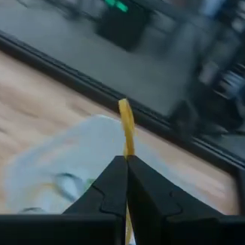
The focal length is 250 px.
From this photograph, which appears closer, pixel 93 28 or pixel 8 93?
pixel 8 93

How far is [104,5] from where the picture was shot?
8.492 ft

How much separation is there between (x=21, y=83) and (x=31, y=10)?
2472mm

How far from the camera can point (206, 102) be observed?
2.090 metres

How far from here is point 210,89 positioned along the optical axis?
226.2cm

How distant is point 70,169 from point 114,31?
2617 millimetres

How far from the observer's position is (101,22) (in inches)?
104.65

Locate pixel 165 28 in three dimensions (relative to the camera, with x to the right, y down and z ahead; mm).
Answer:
(450, -999, 2655)

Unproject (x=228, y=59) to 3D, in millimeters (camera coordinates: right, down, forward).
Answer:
(885, -528, 2151)

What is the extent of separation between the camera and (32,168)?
0.897 feet

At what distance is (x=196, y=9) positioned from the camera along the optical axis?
257.5 centimetres

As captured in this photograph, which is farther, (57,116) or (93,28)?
(93,28)

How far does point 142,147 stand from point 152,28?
99.09 inches

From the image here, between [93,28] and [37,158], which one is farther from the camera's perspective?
[93,28]

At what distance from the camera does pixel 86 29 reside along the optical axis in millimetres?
2644

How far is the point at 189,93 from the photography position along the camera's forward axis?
2527mm

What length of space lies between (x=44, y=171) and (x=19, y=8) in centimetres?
257.1
